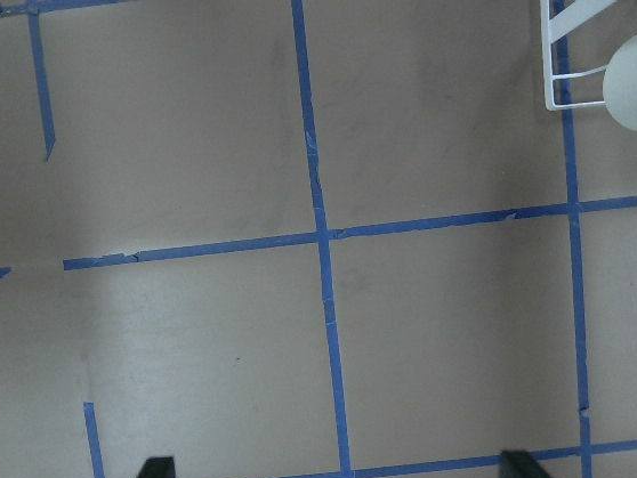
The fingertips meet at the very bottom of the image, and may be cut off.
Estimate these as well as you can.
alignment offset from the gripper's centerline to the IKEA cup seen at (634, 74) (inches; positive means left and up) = (-9.2, 6.9)
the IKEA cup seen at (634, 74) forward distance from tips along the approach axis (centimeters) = 24.3
